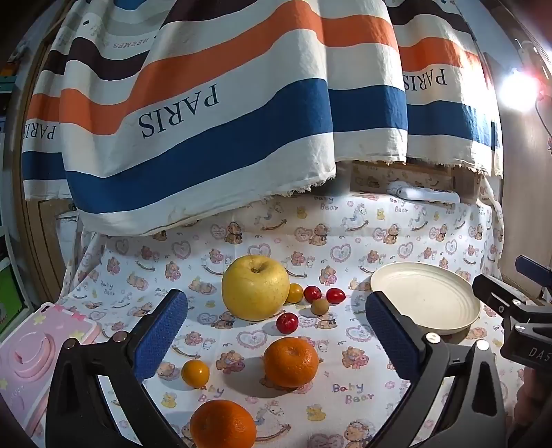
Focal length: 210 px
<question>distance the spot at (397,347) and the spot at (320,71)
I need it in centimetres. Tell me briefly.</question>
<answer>Going straight from the spot at (397,347) to the spot at (320,71) covers 25.0 centimetres.</answer>
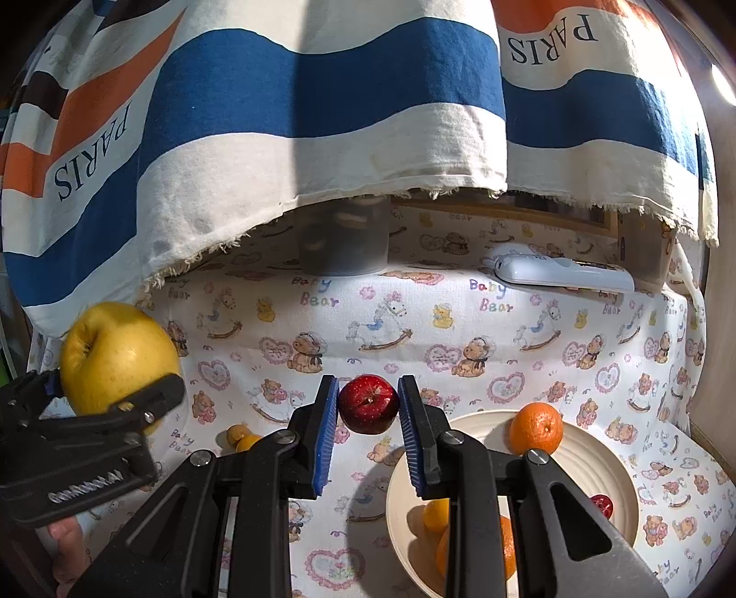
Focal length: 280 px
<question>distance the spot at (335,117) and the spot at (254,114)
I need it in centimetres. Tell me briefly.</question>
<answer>Going straight from the spot at (335,117) to the spot at (254,114) covers 5.7 centimetres.</answer>
